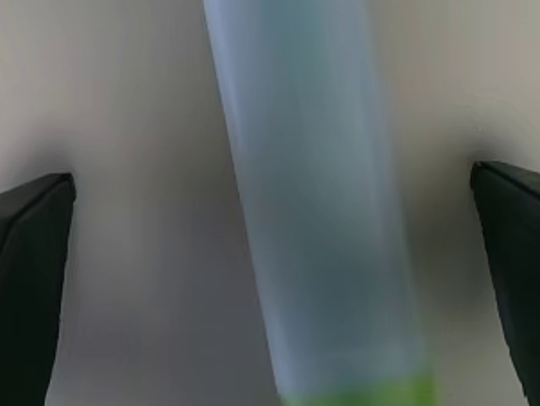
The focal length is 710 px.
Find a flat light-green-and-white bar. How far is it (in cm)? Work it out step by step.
Position in the image: (310, 219)
Opposite edges: (241, 201), (393, 173)
Apparent size = sqrt((393 - 241)^2 + (201 - 173)^2) = 155 px
Actual size: about 2.6 cm
Depth = focal length * actual size / apparent size = 710 * 2.6 / 155 = 11.9 cm
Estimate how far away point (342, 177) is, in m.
0.115
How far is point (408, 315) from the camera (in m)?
0.120
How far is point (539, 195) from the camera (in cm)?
10.0
